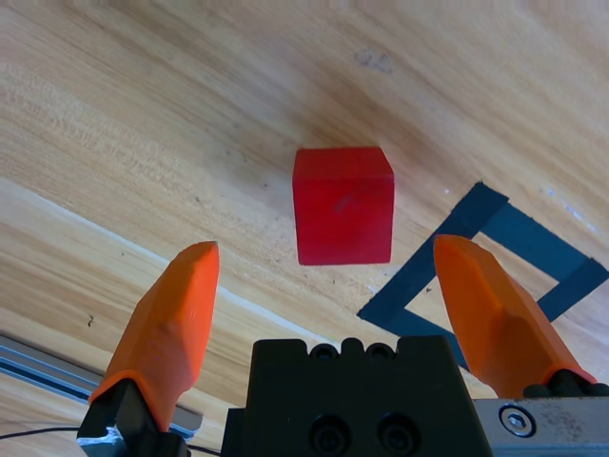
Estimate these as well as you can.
<question>The red cube at <343, 204> is how far from the tape rectangle at <468, 217> in cm? Digits only.</question>
<answer>8.5</answer>
<question>The spot at <245, 123> is how far from the spot at <439, 291> in cm? Digits only.</question>
<answer>14.3</answer>
<question>The spot at <242, 307> is how far from the spot at <61, 405> in cm? Digits only.</question>
<answer>17.4</answer>
<question>The spot at <541, 395> is how far from the spot at <300, 422> in cm? Digits only.</question>
<answer>5.1</answer>
<question>How far does the camera sit from the tape rectangle at <468, 217> in cm? Digits only.</question>
<answer>19.4</answer>
